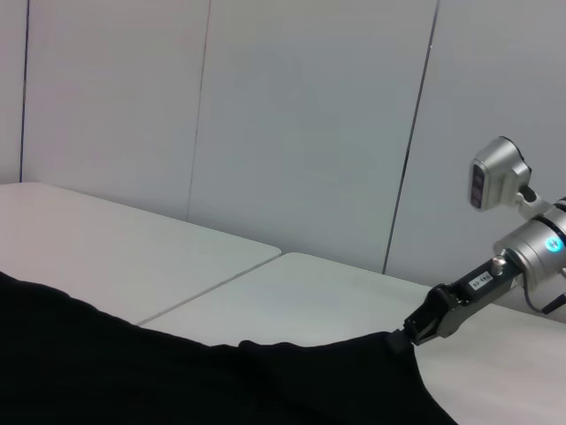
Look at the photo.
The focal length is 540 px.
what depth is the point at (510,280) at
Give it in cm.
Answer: 51.6
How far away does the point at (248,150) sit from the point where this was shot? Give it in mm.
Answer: 960
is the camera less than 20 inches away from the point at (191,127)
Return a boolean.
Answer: false
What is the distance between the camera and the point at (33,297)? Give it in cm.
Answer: 57.6
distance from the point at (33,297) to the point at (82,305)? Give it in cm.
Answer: 5.3
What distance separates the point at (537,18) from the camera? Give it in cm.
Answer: 76.7
